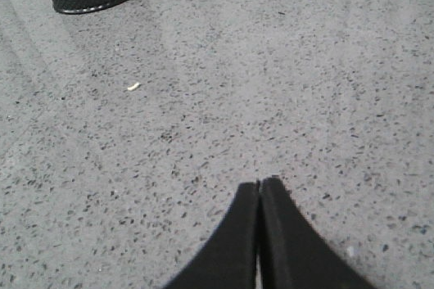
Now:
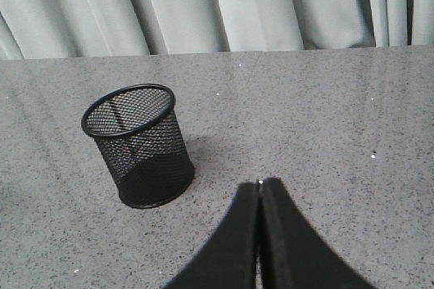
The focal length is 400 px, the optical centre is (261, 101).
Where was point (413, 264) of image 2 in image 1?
[403, 26]
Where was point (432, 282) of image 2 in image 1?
[427, 38]
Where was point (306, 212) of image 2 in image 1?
[275, 2]
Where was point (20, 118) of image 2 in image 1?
out of view
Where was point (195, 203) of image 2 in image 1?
[143, 6]
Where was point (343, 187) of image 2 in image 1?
out of view
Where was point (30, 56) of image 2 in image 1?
out of view
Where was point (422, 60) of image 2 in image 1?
out of view
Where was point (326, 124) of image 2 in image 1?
out of view
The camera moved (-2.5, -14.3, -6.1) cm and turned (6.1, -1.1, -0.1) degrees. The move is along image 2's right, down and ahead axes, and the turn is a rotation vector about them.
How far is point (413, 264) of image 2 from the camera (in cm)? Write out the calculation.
Same point in image 1: (403, 26)
Lens distortion: small
Without the rotation = (403, 26) rotated by (-6.1, 1.1, 0.1) degrees = (410, 69)
Parallax in y = 69 − 264 = -195 px
Pixels from centre = 69 − 101 = -32 px
Depth = (focal length × move down − pixels from centre × move ahead) / parallax = (400 × (-14.3) − (-32) × (-6.1)) / (-195) = (-5720 − 195.2) / (-195) = -5915.2 / (-195) = 30.3 cm
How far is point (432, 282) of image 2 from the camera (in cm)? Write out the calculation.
Same point in image 1: (427, 38)
Lens distortion: small
Without the rotation = (427, 38) rotated by (-6.1, 1.1, 0.1) degrees = (434, 81)
Parallax in y = 81 − 282 = -201 px
Pixels from centre = 81 − 101 = -20 px
Depth = (focal length × move down − pixels from centre × move ahead) / parallax = (400 × (-14.3) − (-20) × (-6.1)) / (-201) = (-5720 − 122) / (-201) = -5842 / (-201) = 29.1 cm
